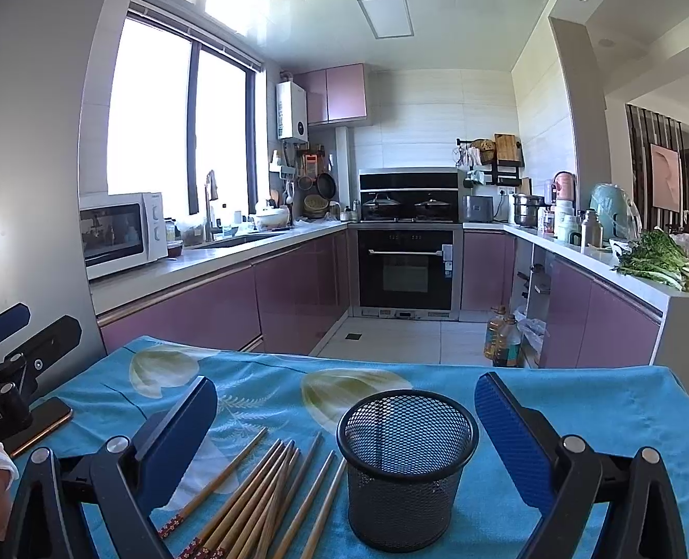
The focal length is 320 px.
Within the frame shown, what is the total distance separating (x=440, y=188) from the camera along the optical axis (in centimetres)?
264.0

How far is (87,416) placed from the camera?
29.0 cm

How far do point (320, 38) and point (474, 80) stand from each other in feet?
4.937

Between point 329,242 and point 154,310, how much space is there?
159.0cm

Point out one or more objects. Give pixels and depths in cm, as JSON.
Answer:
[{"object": "chopsticks", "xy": [249, 512], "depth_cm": 20.0}]

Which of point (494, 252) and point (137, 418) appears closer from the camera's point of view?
point (137, 418)

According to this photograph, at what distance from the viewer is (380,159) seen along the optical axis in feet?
9.396

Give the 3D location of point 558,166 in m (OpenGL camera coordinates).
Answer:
(1.403, 0.760, -1.652)

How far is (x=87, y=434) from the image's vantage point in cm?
25.7

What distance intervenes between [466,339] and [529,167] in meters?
1.598

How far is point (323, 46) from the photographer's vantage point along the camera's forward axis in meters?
2.069

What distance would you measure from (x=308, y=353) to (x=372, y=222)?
1198mm

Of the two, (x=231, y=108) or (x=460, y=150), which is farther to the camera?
(x=460, y=150)

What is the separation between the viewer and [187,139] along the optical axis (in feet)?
5.459

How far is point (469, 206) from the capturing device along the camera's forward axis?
2.354 metres

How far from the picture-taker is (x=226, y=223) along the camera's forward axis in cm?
186.7

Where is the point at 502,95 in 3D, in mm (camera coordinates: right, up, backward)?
(1495, 1758, -2377)

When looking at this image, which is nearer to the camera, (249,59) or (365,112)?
(249,59)
